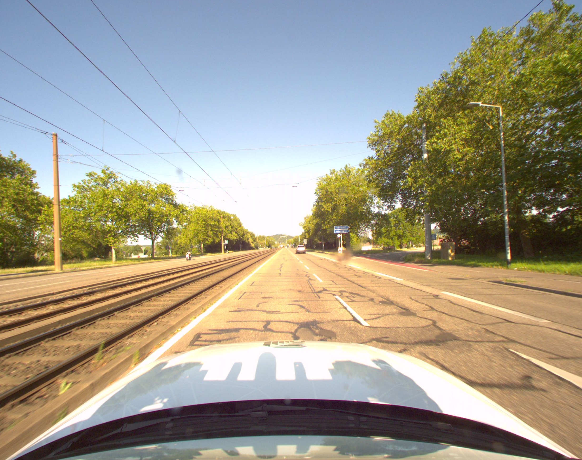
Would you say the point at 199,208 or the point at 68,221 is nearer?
the point at 68,221

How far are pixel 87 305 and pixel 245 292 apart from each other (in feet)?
15.8

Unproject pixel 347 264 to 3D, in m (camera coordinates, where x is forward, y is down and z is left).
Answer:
(20.76, 2.74, -4.57)

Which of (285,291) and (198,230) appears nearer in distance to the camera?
(285,291)

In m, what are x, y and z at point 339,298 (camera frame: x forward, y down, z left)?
(7.40, 1.95, -1.40)

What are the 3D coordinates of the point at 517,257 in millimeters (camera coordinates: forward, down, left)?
(18662, 1960, -15962)

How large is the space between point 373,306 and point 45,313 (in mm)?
9151

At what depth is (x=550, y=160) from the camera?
14305 millimetres

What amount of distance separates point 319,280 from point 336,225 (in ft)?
134

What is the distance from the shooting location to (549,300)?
6862 millimetres

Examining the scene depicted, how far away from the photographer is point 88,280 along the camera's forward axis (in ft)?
46.6

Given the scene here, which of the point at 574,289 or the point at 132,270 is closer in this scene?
the point at 574,289

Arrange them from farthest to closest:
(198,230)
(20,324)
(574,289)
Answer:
(198,230) → (574,289) → (20,324)

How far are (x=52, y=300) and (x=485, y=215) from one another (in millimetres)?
22634

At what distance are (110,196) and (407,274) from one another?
34.4m

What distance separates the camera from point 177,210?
1770 inches

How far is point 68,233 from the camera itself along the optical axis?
2961 centimetres

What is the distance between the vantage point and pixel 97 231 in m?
34.1

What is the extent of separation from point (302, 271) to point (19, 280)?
748 inches

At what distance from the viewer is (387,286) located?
9381mm

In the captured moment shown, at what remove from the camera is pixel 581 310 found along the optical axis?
5.78 metres

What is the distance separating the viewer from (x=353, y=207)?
156 feet

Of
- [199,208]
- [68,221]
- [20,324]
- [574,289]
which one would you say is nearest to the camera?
[20,324]
